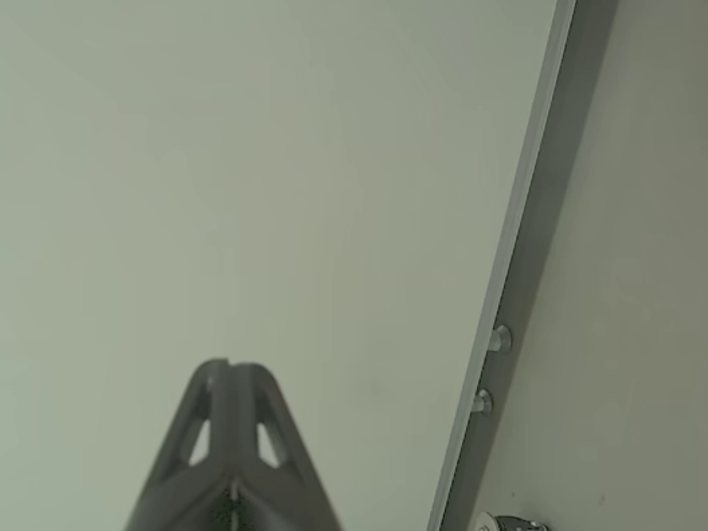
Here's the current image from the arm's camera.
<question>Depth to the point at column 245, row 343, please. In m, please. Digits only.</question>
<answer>0.743</answer>
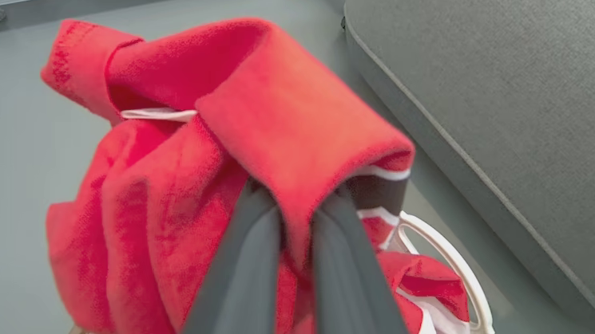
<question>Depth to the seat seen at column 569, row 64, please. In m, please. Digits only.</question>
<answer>0.327</answer>
